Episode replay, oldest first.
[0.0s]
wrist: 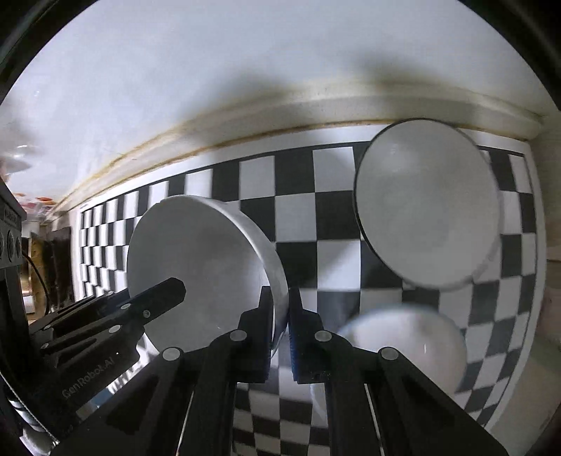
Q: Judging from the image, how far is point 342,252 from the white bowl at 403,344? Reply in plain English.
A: The distance is about 4.2 inches.
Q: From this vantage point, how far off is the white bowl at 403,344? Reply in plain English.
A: I'd estimate 6.2 inches.
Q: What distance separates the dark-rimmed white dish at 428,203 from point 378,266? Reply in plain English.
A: My estimate is 2.7 inches.
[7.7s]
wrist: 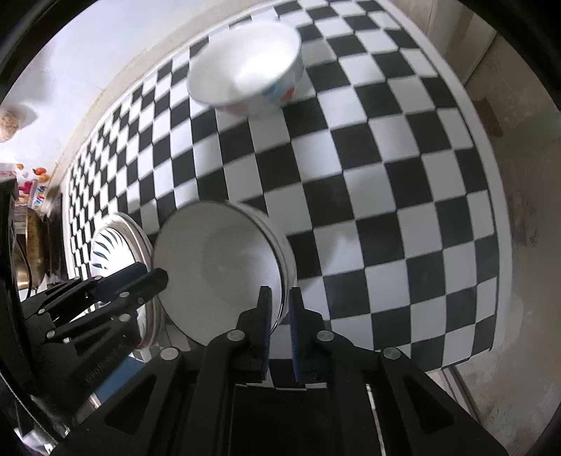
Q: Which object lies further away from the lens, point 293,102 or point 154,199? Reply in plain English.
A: Probably point 154,199.
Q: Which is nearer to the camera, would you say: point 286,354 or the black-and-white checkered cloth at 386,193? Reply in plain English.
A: The black-and-white checkered cloth at 386,193 is in front.
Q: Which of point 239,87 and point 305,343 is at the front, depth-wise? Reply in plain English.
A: The closer one is point 305,343.
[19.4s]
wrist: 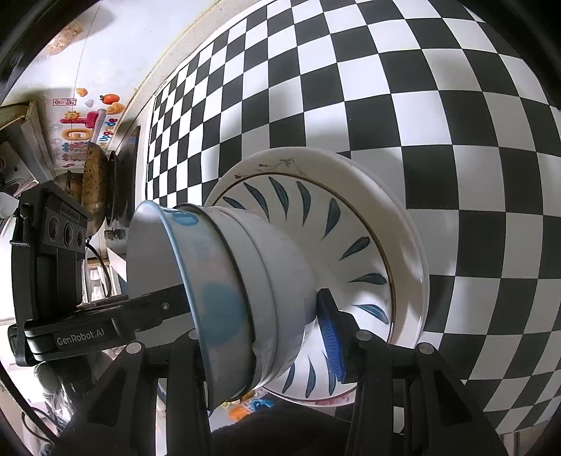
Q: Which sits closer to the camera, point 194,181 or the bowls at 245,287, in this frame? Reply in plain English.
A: The nearer one is the bowls at 245,287.
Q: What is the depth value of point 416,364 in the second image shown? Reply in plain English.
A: The camera is 6.3 inches from point 416,364 in the second image shown.
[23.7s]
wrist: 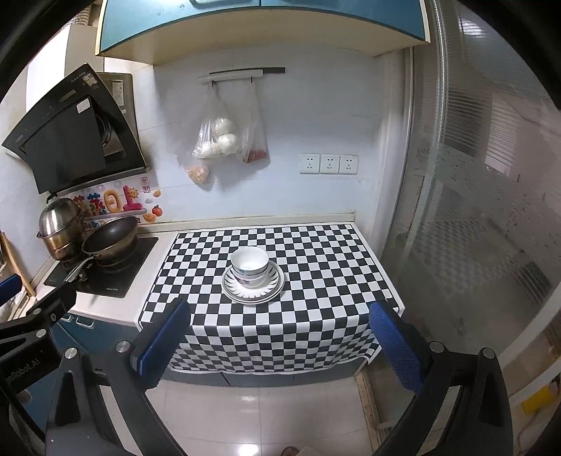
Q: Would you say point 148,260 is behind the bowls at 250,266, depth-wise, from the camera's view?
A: yes
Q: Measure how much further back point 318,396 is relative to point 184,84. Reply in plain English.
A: Roughly 13.3 inches.
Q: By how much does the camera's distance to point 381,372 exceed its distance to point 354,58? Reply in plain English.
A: Estimated 9.1 inches.
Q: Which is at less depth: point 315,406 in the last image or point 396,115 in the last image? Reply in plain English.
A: Point 396,115 in the last image sits closer.
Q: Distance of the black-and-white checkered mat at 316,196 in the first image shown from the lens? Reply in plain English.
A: I'd say 7.4 inches.
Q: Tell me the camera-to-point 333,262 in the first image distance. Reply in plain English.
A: Roughly 7.1 inches from the viewpoint.
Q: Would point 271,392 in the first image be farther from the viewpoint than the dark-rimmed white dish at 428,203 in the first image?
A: yes
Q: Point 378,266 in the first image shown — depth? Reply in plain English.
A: 6.6 inches or so.
